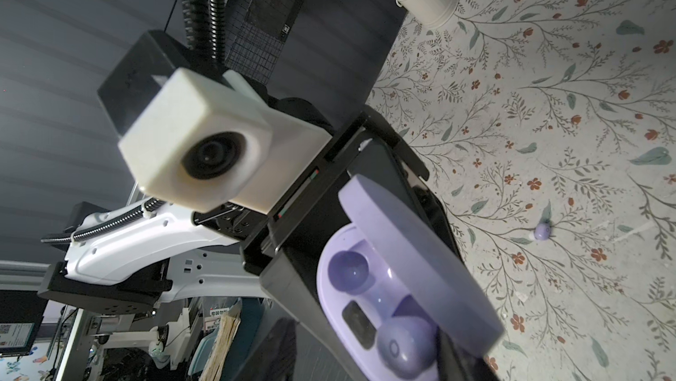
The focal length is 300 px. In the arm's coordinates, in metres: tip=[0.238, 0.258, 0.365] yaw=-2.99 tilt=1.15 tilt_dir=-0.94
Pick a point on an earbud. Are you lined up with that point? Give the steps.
Earbud: pixel (404, 334)
Spot straight below the gripper: (382, 336)
Gap right in the image ≈ 0.008 m
Gap up in the image ≈ 0.001 m
Image right, in the arm's axes = (cos(yaw), sin(yaw)) = (cos(-2.99), sin(-2.99)) = (-0.989, -0.151)
Image up, in the arm's axes = (-sin(yaw), cos(yaw)) = (0.151, -0.989)
Move = gap right × image right + gap up × image up = 0.008 × (-0.989, -0.151) + 0.001 × (0.151, -0.989) = (-0.008, -0.002) m
Goal = tip + move = (0.238, 0.258) + (-0.008, -0.002) = (0.230, 0.256) m
Distance to move = √((-0.008)² + (-0.002)²) = 0.008 m
Lined up (within 0.02 m)? 0.008 < 0.02, so yes
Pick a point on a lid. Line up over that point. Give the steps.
Lid: pixel (440, 283)
Spot straight below the gripper: (382, 336)
Gap right in the image ≈ 0.029 m
Gap up in the image ≈ 0.013 m
Image right, in the arm's axes = (cos(yaw), sin(yaw)) = (cos(-2.99), sin(-2.99)) = (-0.989, -0.151)
Image up, in the arm's axes = (-sin(yaw), cos(yaw)) = (0.151, -0.989)
Move = gap right × image right + gap up × image up = 0.029 × (-0.989, -0.151) + 0.013 × (0.151, -0.989) = (-0.027, -0.017) m
Goal = tip + move = (0.238, 0.258) + (-0.027, -0.017) = (0.211, 0.241) m
Distance to move = √((-0.027)² + (-0.017)²) = 0.032 m
Lined up before moving (within 0.02 m)? 0.032 ≥ 0.02, so no
